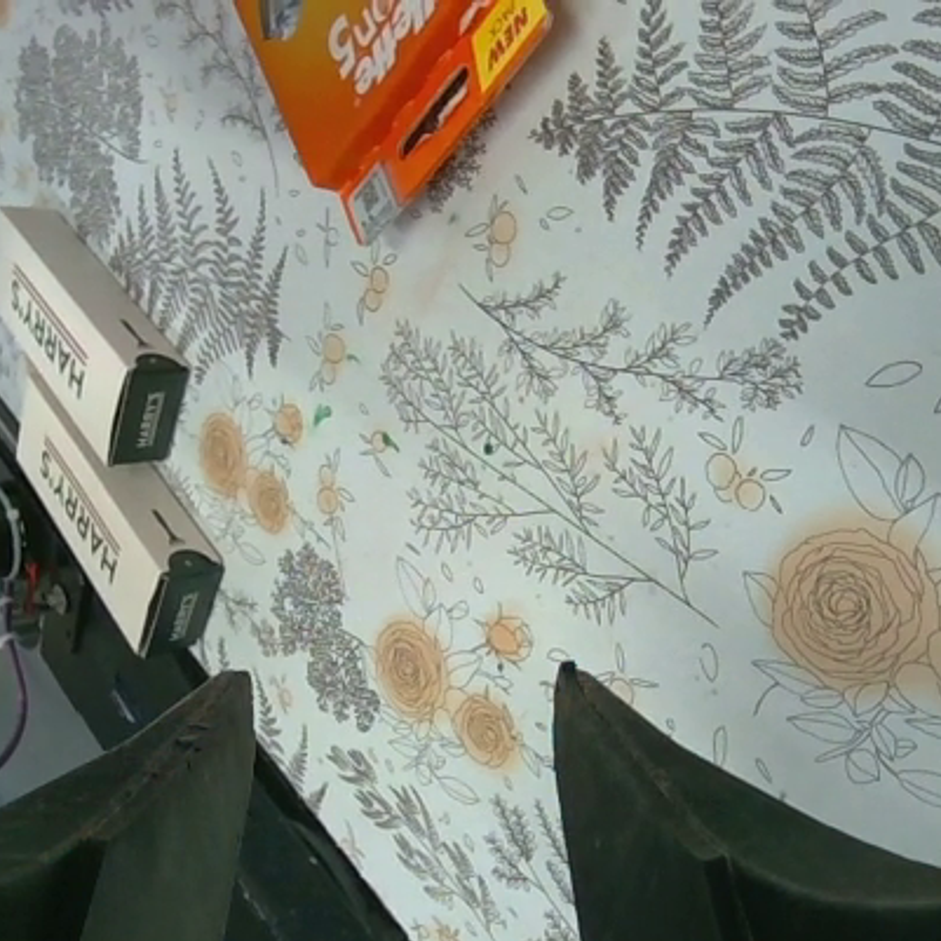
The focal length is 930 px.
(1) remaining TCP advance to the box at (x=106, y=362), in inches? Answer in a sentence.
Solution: The box at (x=106, y=362) lies ahead of the gripper tips, along the gripper axis, by 10.6 in.
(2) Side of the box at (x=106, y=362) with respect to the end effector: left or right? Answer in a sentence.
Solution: To reach the box at (x=106, y=362), the hand has to go left.
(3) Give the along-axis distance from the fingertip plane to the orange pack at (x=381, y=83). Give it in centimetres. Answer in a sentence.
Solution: Ignoring sideways offset, the orange pack at (x=381, y=83) is ahead of the fingertips along the gripper's axis by 21.8 cm.
